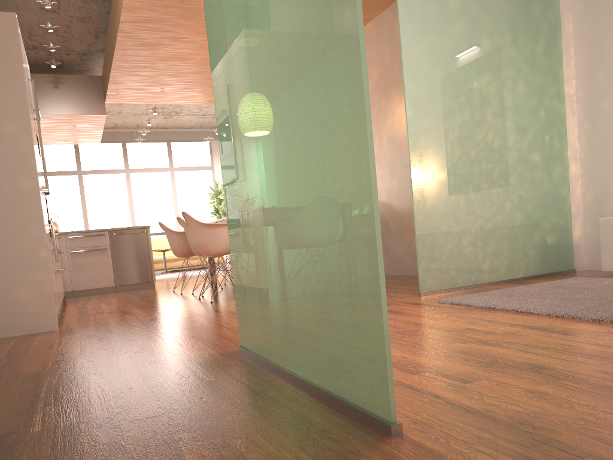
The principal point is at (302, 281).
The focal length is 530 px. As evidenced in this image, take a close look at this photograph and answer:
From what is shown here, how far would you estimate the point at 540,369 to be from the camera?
174 cm

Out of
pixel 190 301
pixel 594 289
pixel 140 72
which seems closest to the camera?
pixel 594 289

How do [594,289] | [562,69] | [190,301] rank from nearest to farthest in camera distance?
[594,289], [562,69], [190,301]

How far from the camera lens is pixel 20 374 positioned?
2444mm

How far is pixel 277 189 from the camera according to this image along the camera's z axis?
1815 millimetres

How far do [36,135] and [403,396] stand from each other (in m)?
4.29

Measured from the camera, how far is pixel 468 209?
399cm

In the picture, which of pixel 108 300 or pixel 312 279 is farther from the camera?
pixel 108 300

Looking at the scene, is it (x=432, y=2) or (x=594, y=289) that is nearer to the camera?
(x=594, y=289)

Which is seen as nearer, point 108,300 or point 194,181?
point 108,300

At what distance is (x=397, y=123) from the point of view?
5.56 meters

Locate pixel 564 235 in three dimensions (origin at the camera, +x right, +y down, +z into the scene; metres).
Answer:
(2.18, -0.38, 4.40)

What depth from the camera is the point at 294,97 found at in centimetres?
159

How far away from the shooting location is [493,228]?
13.4 feet

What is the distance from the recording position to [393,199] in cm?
580

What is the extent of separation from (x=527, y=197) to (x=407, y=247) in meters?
1.61

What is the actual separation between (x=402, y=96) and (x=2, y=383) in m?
4.55

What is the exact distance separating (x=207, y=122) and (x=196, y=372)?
11.1 metres

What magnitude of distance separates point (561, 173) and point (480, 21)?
1380mm

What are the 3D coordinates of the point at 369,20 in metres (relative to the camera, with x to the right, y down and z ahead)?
(0.73, -2.84, 5.77)

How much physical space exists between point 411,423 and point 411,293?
2.78 metres

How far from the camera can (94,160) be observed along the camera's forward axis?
39.2ft

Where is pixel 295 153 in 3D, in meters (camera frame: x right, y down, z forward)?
(-0.02, -0.40, 1.64)
